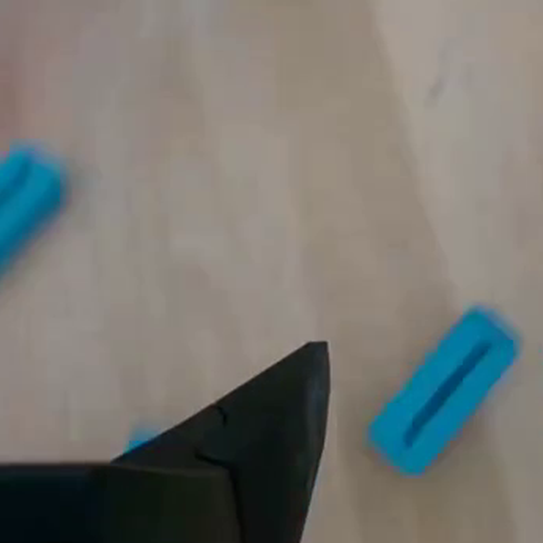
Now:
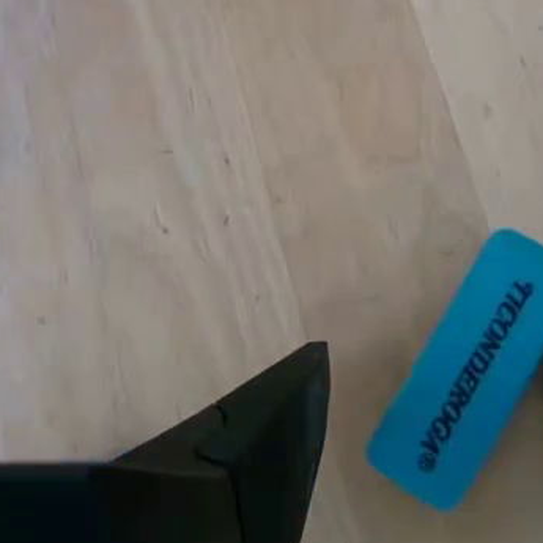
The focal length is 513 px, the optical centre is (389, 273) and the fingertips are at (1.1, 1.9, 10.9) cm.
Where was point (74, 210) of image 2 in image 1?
[154, 249]
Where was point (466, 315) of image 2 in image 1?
[441, 356]
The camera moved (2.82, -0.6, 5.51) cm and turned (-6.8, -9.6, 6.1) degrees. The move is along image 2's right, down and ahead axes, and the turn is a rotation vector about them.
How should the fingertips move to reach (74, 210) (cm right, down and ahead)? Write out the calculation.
Match in image 1: (154, 249)
Lens distortion: small
Corrected for the turn = (154, 249) rotated by (6.8, 9.6, -6.1) degrees = (245, 210)
Disparity in x = 245 − 74 = 171 px
Pixels from centre = 245 − 389 = -144 px
Depth = (focal length × move right − pixels from centre × move ahead) ÷ disparity = (513 × 2.82 − (-144) × 5.51) ÷ 171 = (1446.66 − (-793.44)) ÷ 171 = 2240.1 ÷ 171 = 13.1 cm
Right of the camera = (x − centre x) × depth ÷ focal length = (74 − 389) × 13.1 ÷ 513 = -8.0 cm
Down from the camera = (y − centre y) × depth ÷ focal length = (210 − 273) × 13.1 ÷ 513 = -1.6 cm
Offset = (right, down, depth) − fingertips = (-8.0, -1.6, 13.1) − (1.1, 1.9, 10.9) = (-9.1, -3.5, 2.2) cm
Between the fingers? no
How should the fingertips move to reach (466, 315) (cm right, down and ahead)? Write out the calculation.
Match in image 1: (441, 356)
Lens distortion: small
Corrected for the turn = (441, 356) rotated by (6.8, 9.6, -6.1) degrees = (535, 285)
Disparity in x = 535 − 466 = 69 px
Pixels from centre = 535 − 389 = 146 px
Depth = (focal length × move right − pixels from centre × move ahead) ÷ disparity = (513 × 2.82 − 146 × 5.51) ÷ 69 = (1446.66 − 804.46) ÷ 69 = 642.2 ÷ 69 = 9.3 cm
Right of the camera = (x − centre x) × depth ÷ focal length = (466 − 389) × 9.3 ÷ 513 = 1.4 cm
Down from the camera = (y − centre y) × depth ÷ focal length = (315 − 273) × 9.3 ÷ 513 = 0.8 cm
Offset = (right, down, depth) − fingertips = (1.4, 0.8, 9.3) − (1.1, 1.9, 10.9) = (0.3, -1.1, -1.6) cm
Between the fingers? maybe
